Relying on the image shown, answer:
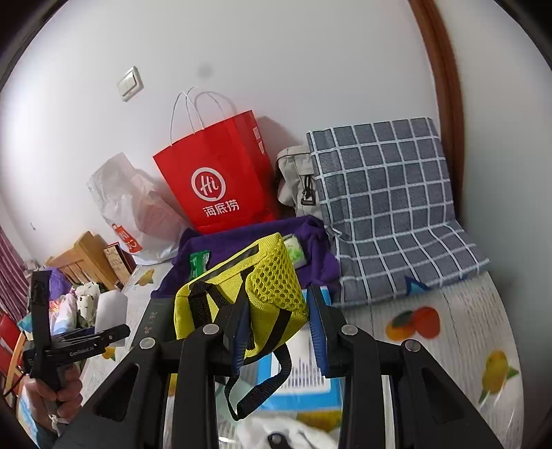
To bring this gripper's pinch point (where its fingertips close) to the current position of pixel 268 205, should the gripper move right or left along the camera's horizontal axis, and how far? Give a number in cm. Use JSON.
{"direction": "left", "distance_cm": 2.8}

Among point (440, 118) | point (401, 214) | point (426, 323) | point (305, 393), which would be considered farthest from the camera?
point (440, 118)

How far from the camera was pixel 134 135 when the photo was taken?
0.484m

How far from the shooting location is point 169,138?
0.493 metres

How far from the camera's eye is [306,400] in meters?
0.165

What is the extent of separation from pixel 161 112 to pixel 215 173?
11.06 inches

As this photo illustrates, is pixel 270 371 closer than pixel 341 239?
Yes

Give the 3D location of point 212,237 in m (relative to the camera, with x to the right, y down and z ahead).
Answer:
(-0.169, 0.005, 0.507)

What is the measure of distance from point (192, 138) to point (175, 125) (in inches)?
6.66

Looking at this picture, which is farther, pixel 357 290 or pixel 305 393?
pixel 357 290

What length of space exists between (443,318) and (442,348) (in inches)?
1.85

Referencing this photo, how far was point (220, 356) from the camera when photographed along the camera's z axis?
66mm

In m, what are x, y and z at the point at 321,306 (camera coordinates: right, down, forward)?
(0.019, 0.033, 0.094)

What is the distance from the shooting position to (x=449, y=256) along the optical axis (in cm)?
26.0

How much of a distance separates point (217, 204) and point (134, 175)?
23.4 centimetres

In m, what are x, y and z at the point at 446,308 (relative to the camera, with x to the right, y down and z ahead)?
(0.243, 0.107, 0.227)

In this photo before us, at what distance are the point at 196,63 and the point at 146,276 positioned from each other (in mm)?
594

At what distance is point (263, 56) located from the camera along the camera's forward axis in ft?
1.174

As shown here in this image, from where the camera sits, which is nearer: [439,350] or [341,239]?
[439,350]

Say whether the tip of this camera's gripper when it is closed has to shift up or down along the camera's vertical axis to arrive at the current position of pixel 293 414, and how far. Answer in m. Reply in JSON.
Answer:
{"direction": "down", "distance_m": 0.150}

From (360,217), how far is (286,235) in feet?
0.484

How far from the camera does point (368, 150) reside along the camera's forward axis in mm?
329

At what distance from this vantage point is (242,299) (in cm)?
9.8

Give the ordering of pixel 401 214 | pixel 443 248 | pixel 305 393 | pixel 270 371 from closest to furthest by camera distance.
pixel 305 393 < pixel 270 371 < pixel 443 248 < pixel 401 214

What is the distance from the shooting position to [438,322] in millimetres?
218

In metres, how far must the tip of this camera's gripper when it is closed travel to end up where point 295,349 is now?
0.126

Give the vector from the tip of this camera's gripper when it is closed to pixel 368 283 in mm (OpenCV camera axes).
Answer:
(127, 35, 159)
